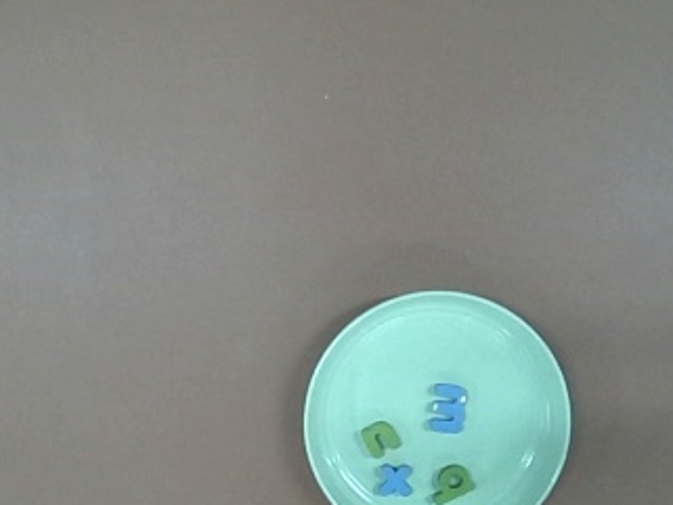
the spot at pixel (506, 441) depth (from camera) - 63 centimeters
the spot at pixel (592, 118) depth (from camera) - 64 centimeters
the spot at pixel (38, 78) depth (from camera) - 62 centimeters
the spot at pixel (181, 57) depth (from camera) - 63 centimeters
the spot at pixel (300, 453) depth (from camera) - 63 centimeters
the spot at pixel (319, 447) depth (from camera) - 61 centimeters
